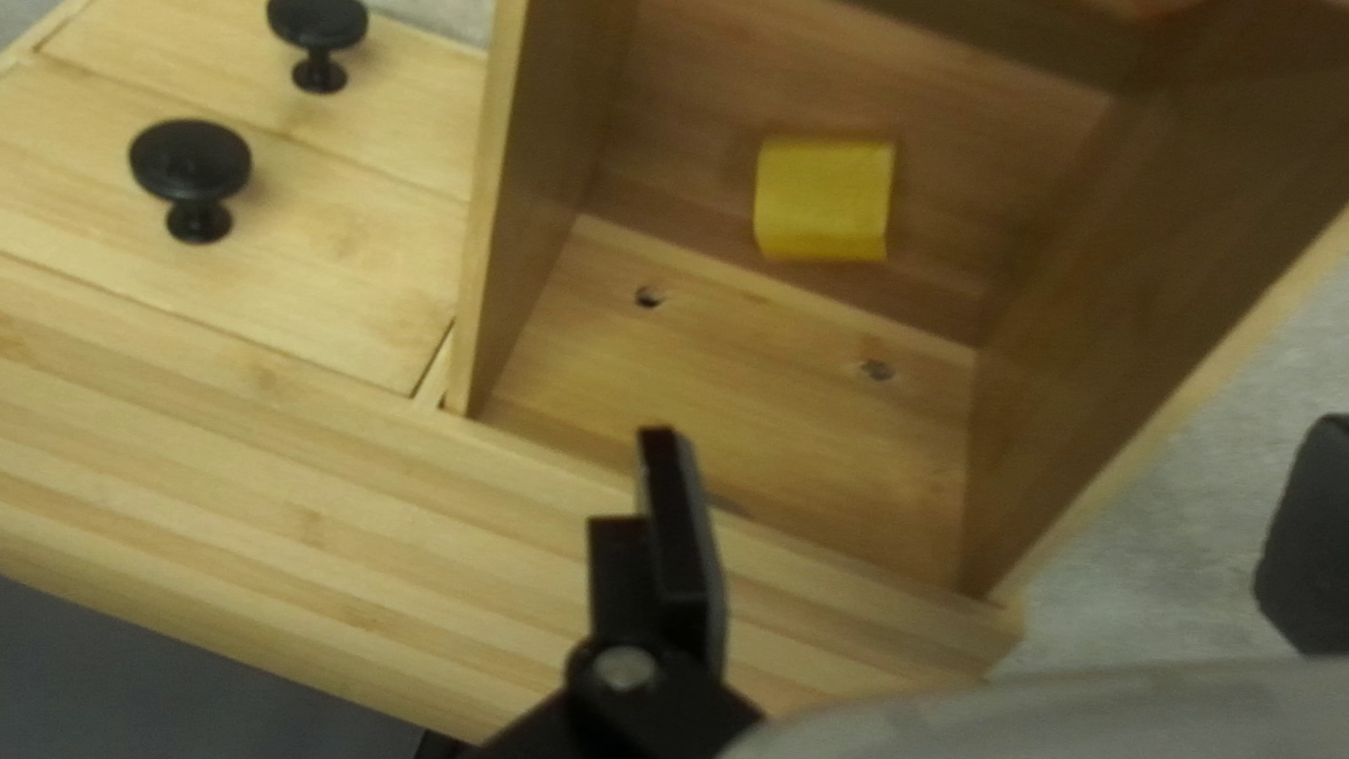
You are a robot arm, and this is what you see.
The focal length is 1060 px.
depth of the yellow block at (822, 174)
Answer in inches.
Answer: 13.1 in
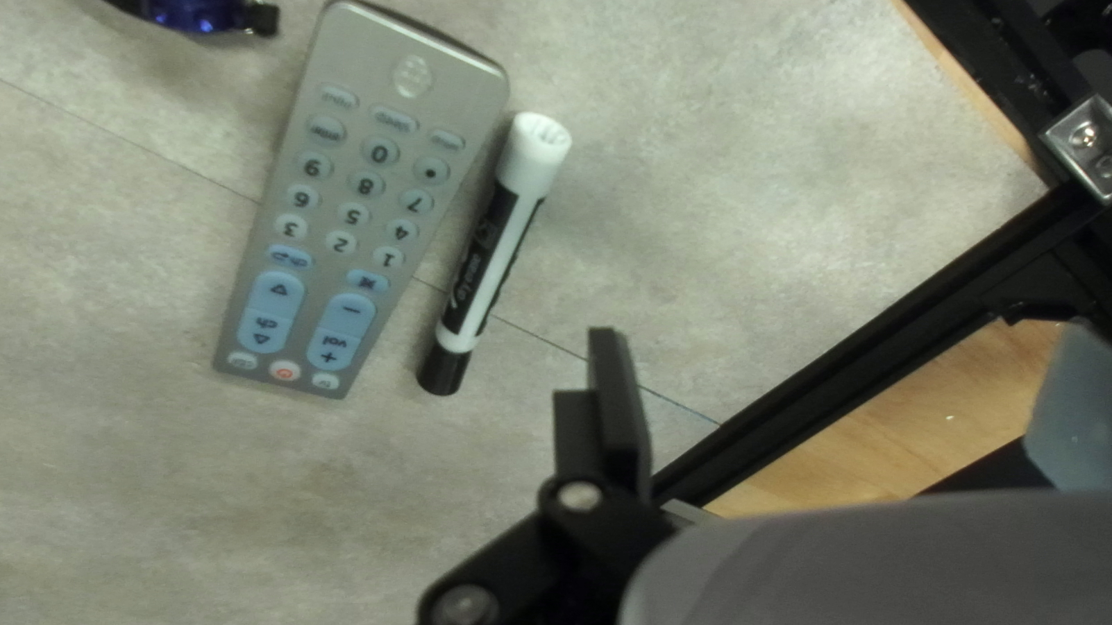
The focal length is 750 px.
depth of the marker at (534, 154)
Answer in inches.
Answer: 8.5 in
